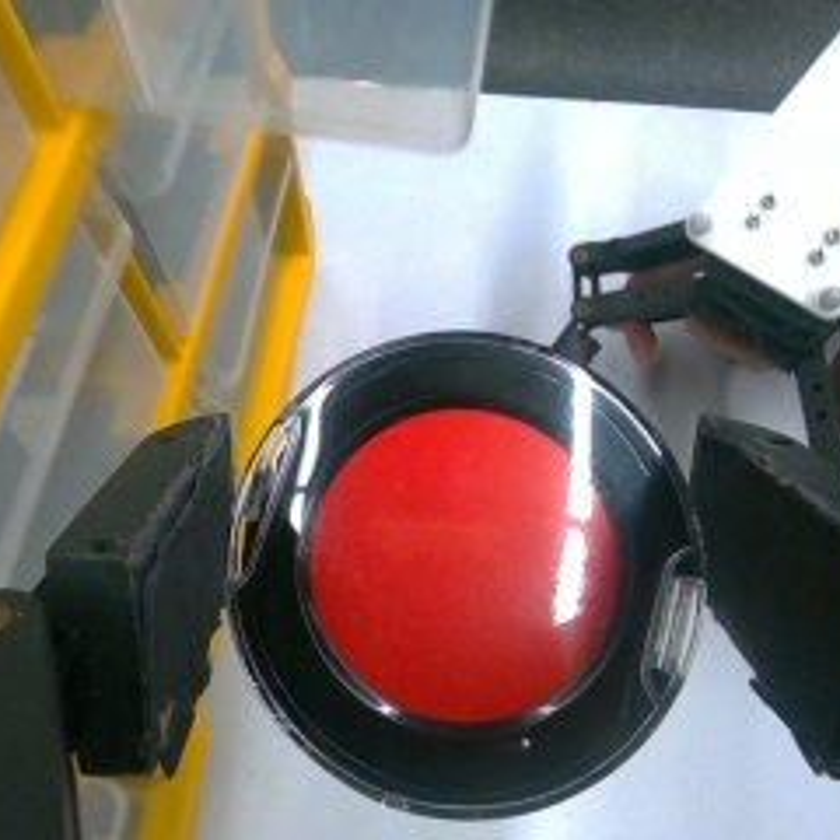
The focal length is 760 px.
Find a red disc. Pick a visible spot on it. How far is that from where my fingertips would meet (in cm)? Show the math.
Where the fingertips would meet: at (464, 463), depth ≈ 11.2 cm
Red disc: at (463, 568), depth ≈ 8.4 cm
Ahead = object depth − fingertip depth = 8.4 − 11.2 = -2.8 cm
Right of the fingertips ≈ -0.3 cm
Down from the fingertips ≈ 1.0 cm
Straight-line distance = √(ahead² + right² + down²) = √((-2.8)² + (-0.3)² + 1.0²) = 3.0 cm
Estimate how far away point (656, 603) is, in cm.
8.4
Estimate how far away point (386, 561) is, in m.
0.084
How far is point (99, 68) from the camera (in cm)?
15.0
